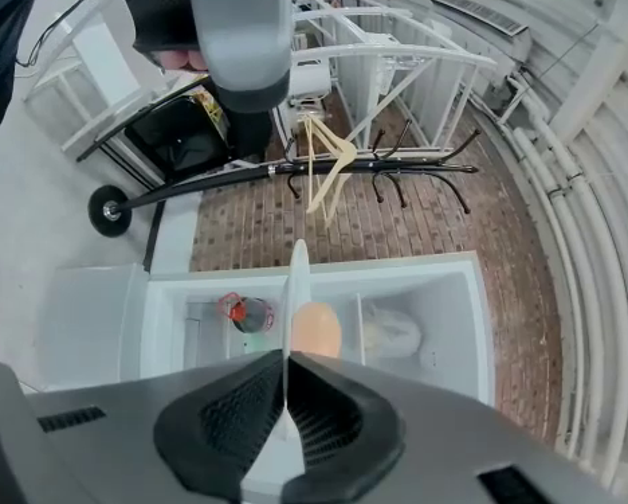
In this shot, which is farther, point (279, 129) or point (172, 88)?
point (279, 129)

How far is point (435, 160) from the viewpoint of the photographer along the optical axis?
2.166 ft

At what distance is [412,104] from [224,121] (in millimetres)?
1345

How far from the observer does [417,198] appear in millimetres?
1154

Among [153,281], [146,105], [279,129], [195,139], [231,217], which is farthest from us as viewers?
[231,217]

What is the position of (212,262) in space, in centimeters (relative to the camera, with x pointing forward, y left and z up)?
(109.4, 59.0, -6.2)

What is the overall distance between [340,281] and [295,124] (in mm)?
1051

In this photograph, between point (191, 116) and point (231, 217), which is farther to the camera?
point (231, 217)

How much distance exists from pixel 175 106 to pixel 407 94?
1609 millimetres

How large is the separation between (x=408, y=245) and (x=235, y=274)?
928 millimetres

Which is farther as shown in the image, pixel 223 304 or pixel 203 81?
pixel 203 81

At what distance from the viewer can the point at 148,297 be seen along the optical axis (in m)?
0.427

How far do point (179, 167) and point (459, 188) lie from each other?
171.2cm

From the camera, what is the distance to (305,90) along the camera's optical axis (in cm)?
93.9

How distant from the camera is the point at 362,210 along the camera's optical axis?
3.764 feet

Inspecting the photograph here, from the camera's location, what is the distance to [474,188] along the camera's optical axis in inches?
45.63

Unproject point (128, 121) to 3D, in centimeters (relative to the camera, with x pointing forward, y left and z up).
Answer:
(58.6, 79.9, 58.4)

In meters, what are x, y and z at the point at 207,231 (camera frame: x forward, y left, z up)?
(1.154, 0.661, 0.128)

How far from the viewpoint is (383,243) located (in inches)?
42.11

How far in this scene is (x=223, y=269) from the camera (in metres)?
1.078

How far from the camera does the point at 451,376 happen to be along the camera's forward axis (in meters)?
0.412

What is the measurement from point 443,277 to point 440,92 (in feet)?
4.193

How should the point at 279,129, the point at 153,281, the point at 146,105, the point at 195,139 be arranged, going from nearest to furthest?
1. the point at 153,281
2. the point at 146,105
3. the point at 195,139
4. the point at 279,129
